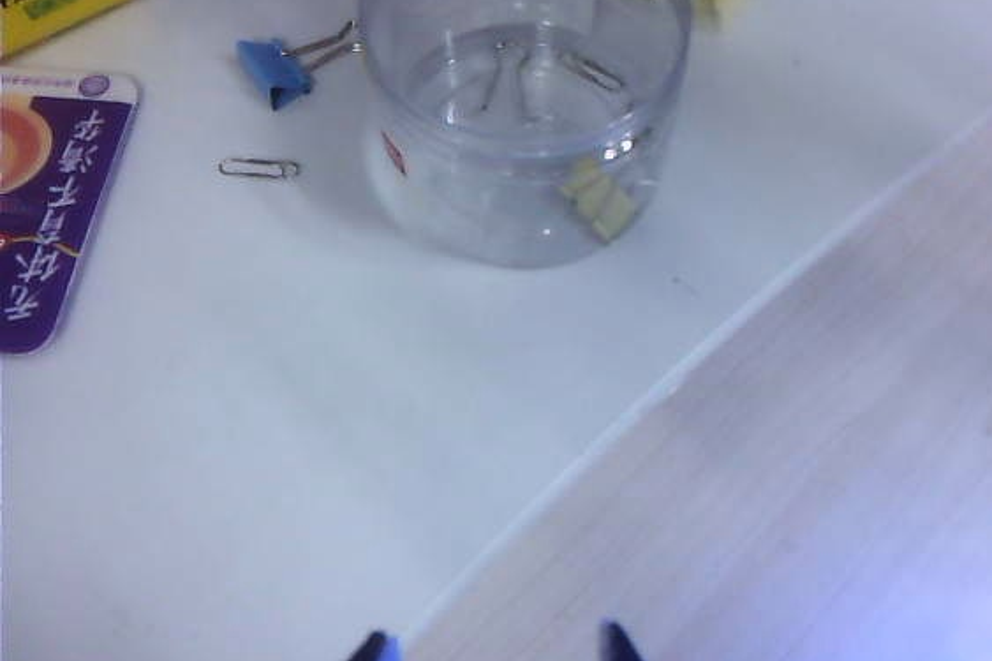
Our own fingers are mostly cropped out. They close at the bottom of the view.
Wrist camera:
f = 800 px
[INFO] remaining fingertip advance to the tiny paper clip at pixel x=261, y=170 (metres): 0.21
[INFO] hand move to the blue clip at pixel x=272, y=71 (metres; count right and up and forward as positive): -0.10, +0.02, +0.24
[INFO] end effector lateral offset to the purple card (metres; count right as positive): -0.17
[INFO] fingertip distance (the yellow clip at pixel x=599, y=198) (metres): 0.21
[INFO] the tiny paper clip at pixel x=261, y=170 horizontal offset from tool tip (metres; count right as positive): -0.11
